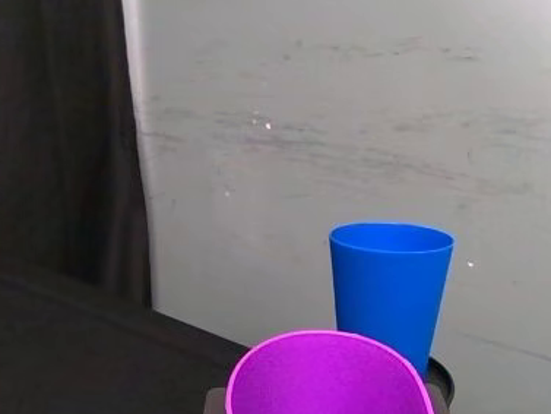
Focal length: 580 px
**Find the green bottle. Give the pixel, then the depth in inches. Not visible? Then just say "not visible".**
not visible

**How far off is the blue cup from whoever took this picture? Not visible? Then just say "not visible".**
Approx. 10.8 inches.

